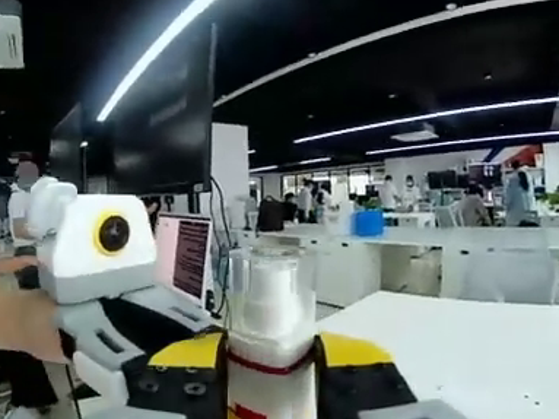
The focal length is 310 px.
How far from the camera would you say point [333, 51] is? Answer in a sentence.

It's roughly 9.2ft from the lens.

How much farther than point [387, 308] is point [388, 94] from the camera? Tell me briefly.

9.7ft.

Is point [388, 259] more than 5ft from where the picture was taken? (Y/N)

Y.

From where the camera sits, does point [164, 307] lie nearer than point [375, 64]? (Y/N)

Y.

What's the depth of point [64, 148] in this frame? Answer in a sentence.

I'd estimate 4.1ft.

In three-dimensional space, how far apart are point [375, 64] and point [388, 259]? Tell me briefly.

Around 7.3ft, point to point.

